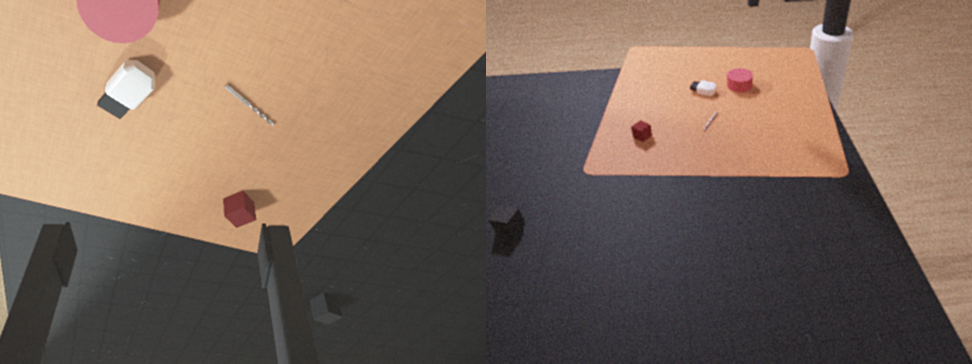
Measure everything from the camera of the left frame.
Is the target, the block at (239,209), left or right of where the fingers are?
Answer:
right
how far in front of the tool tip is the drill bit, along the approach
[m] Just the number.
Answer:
0.183
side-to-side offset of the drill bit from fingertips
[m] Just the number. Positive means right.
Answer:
0.049
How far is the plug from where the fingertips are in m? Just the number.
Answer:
0.179
